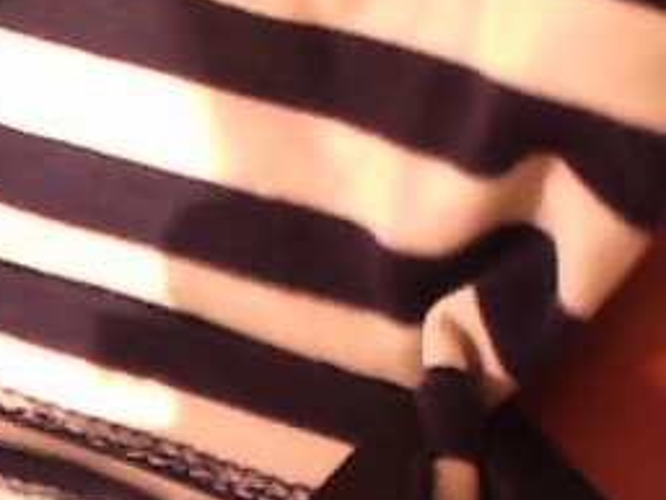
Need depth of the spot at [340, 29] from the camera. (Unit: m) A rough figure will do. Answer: 0.12 metres.
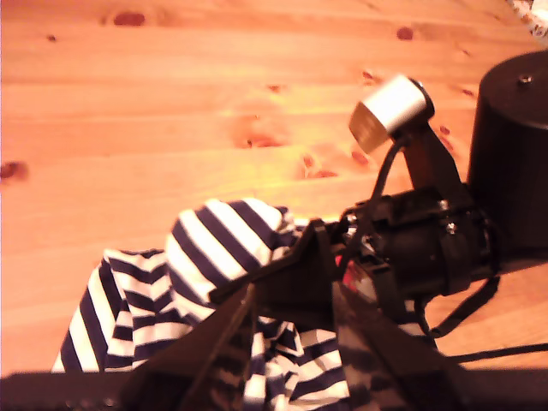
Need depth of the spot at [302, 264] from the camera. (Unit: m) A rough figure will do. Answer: 0.21 metres.
